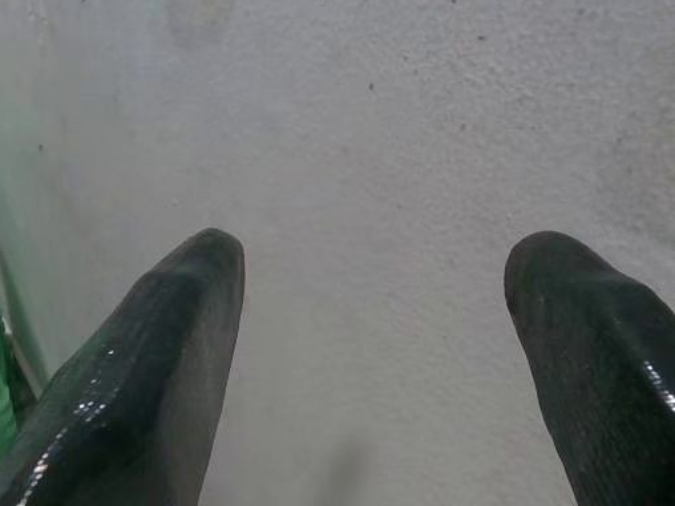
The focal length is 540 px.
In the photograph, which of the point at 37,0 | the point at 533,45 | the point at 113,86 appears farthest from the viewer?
the point at 37,0

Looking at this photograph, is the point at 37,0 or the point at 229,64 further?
the point at 37,0

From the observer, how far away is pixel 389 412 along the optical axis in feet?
0.82

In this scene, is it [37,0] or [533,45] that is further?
[37,0]

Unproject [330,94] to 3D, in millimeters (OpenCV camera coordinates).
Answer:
(-3, -67, 225)

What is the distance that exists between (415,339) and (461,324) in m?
0.03

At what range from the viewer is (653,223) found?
14.6 cm

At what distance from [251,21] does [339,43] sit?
0.202ft

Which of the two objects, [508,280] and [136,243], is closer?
[508,280]

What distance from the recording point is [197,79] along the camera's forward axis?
11.83 inches

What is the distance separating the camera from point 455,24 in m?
0.17

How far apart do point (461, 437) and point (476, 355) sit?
3.9 centimetres

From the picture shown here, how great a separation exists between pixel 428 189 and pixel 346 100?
53mm

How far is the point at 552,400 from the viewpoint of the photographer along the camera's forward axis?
0.09m

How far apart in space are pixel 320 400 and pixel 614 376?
0.788 feet

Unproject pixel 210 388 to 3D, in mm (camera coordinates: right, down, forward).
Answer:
(-19, 20, 81)

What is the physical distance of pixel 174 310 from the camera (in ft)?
0.23

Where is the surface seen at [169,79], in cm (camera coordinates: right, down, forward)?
(-10.3, -10.7, 32.3)

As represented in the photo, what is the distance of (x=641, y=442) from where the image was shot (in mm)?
62

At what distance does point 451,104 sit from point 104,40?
0.31 meters

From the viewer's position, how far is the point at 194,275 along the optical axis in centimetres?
7.6

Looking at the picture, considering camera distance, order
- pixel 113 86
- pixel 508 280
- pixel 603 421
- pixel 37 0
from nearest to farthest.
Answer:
pixel 603 421, pixel 508 280, pixel 113 86, pixel 37 0

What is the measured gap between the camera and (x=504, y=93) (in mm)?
167
